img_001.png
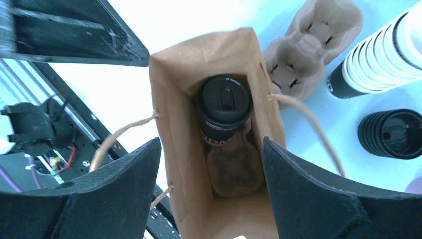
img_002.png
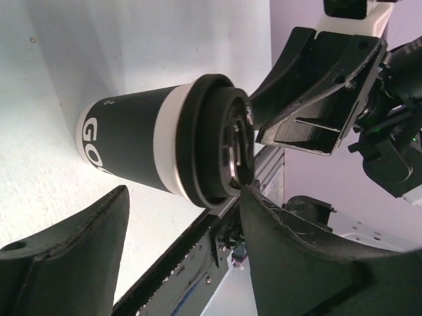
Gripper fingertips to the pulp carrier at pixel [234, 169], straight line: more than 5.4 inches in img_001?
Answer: yes
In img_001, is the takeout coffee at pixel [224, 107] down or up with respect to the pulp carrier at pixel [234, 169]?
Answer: up
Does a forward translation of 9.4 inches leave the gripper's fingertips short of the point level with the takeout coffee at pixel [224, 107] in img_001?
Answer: no
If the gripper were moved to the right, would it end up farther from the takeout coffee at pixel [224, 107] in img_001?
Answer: no
